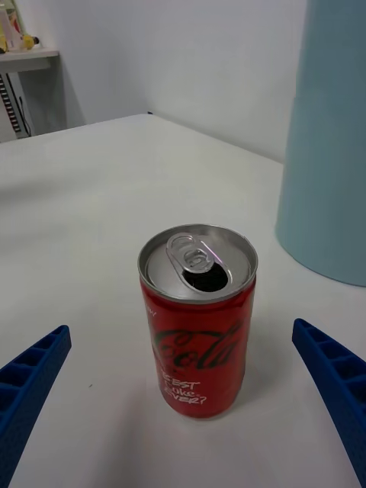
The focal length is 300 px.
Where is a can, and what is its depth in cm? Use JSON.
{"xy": [198, 320], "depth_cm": 11.9}
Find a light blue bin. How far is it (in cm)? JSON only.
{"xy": [328, 137], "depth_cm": 20.9}
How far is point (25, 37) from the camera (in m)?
1.378
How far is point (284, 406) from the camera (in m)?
0.179
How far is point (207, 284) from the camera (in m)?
0.122
